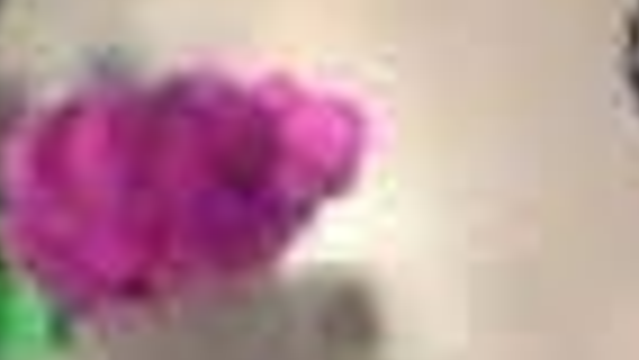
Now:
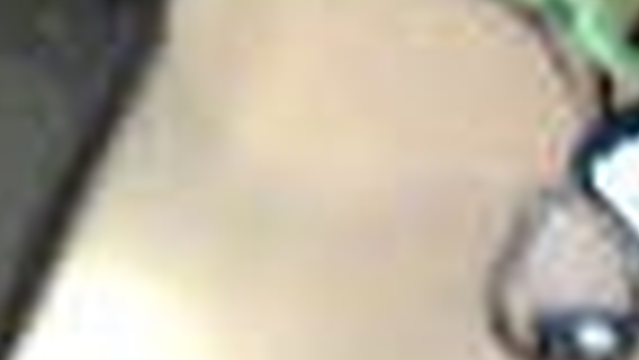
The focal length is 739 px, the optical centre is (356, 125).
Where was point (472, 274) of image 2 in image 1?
[605, 32]
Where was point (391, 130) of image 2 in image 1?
out of view
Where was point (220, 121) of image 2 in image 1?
out of view
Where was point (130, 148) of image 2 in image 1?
out of view
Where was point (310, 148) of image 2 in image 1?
out of view
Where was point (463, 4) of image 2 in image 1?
out of view
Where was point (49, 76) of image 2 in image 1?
out of view
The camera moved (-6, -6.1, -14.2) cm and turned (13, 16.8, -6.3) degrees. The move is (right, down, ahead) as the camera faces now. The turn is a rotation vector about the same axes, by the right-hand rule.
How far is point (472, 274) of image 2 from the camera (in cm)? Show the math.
In image 1: (605, 32)
Lens distortion: too large to triangulate
Depth by eye: about 48.1 cm
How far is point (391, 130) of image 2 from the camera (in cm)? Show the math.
In image 1: out of view, so can't triangulate
Depth by eye: about 50.5 cm
